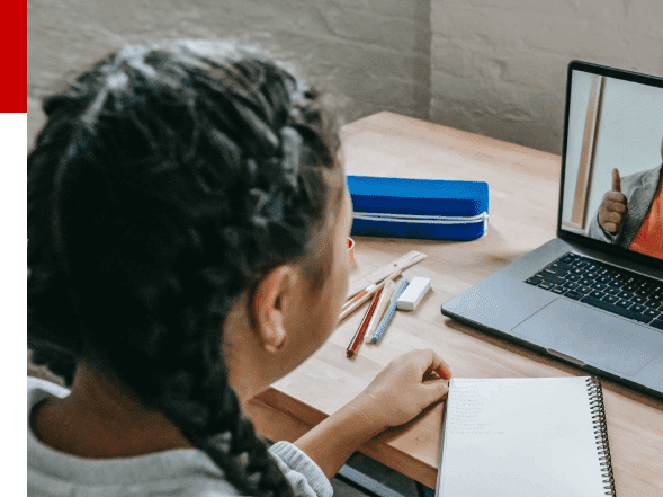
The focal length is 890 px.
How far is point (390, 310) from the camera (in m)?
1.103
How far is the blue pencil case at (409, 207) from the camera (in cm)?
130.2
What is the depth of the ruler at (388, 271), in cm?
119.9
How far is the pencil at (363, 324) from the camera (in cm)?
108.0
